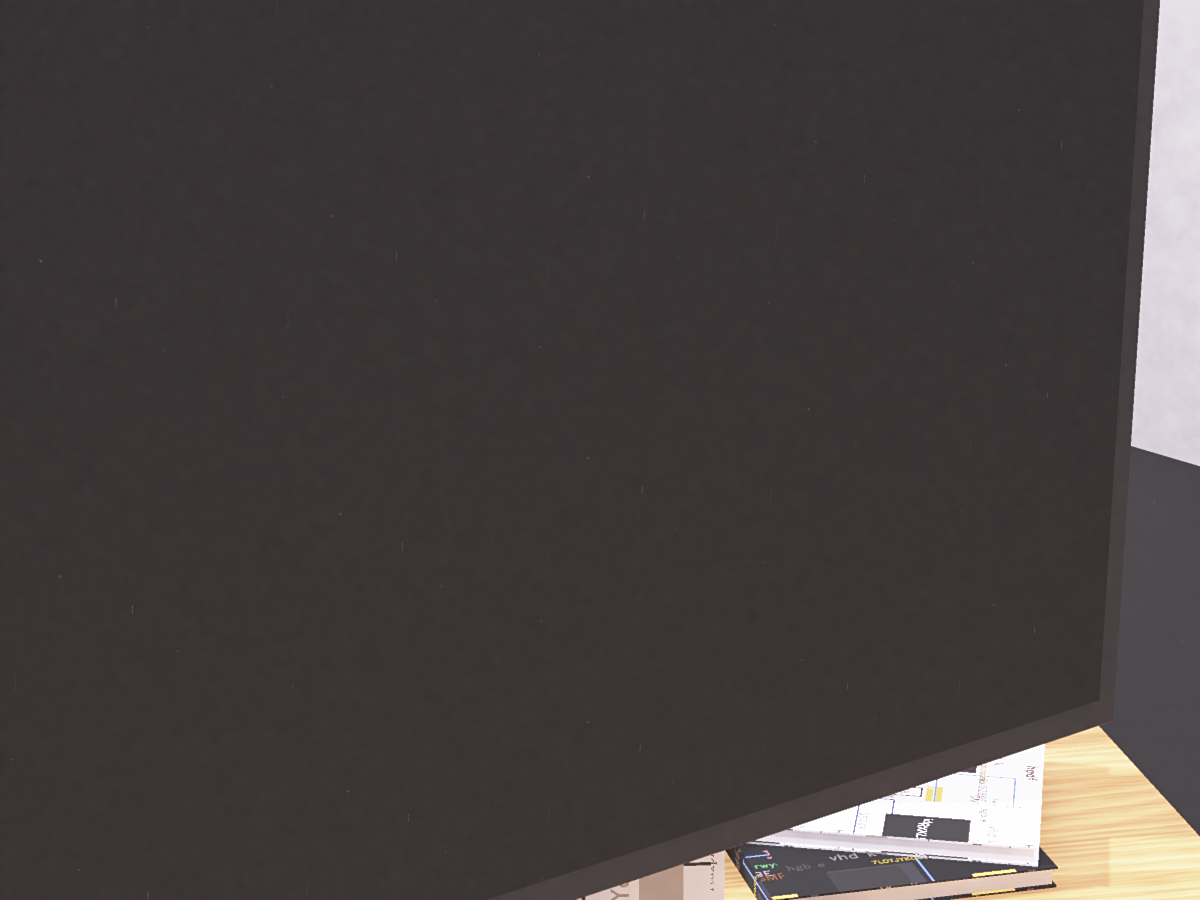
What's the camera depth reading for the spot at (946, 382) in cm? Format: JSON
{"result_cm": 98.2}
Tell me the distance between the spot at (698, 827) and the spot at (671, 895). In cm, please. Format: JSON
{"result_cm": 18.6}
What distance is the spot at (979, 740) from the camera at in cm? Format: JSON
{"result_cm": 104.2}
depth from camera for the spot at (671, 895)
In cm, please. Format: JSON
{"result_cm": 114.4}
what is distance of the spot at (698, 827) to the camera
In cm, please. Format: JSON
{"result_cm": 96.6}
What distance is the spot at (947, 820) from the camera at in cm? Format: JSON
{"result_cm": 127.0}
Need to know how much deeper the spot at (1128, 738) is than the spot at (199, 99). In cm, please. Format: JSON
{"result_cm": 280.8}
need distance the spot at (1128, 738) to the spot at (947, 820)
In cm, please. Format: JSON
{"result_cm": 238.3}
